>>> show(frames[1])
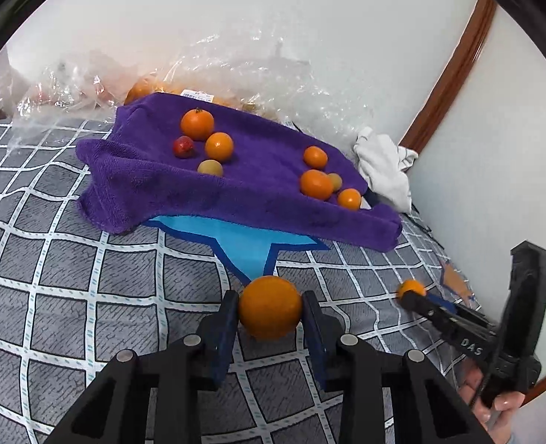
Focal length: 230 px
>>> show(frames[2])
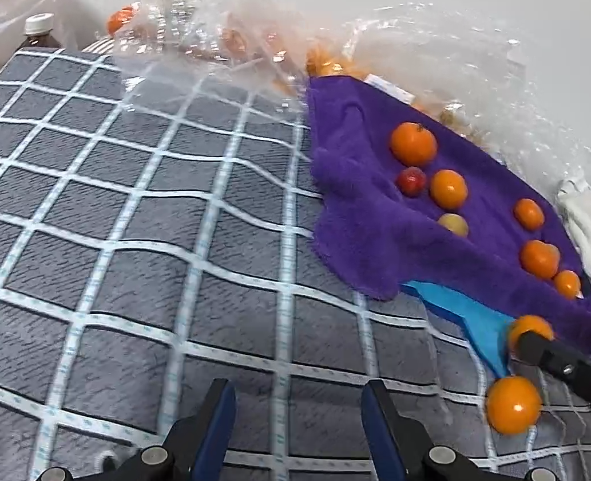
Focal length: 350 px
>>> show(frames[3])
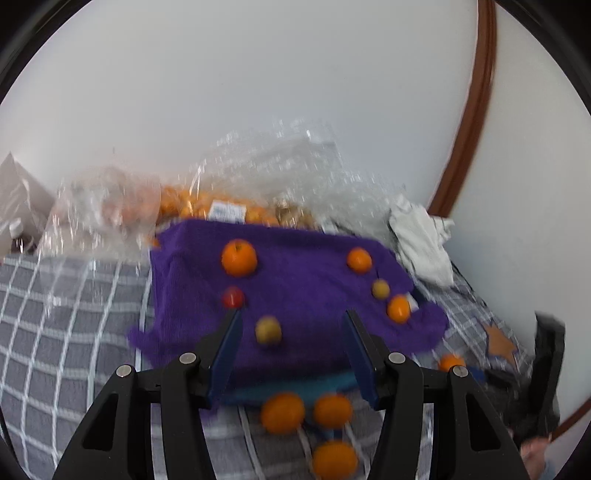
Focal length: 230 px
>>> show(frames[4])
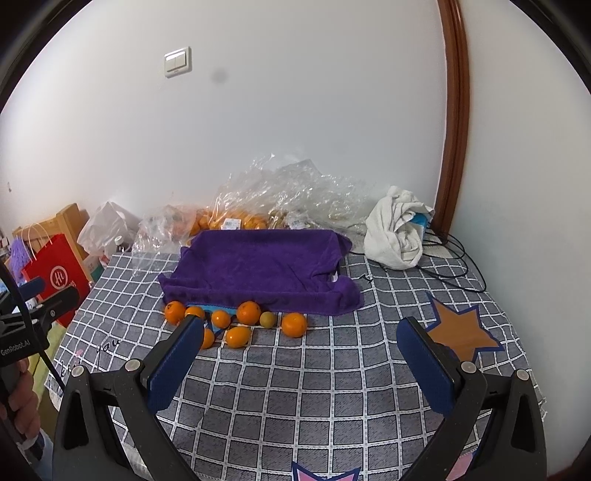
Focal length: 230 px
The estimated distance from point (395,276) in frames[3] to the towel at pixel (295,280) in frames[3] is 17cm.
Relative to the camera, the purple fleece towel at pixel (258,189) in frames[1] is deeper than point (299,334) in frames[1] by 4cm.
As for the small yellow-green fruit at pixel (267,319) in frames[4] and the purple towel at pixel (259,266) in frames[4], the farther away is the purple towel.
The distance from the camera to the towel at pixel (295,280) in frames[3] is 29cm.
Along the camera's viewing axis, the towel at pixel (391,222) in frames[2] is 17cm out.
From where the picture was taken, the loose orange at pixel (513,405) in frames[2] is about 15cm away.
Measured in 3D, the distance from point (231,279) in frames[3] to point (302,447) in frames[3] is 19cm.
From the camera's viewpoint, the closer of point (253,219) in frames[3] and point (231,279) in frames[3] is point (231,279) in frames[3].
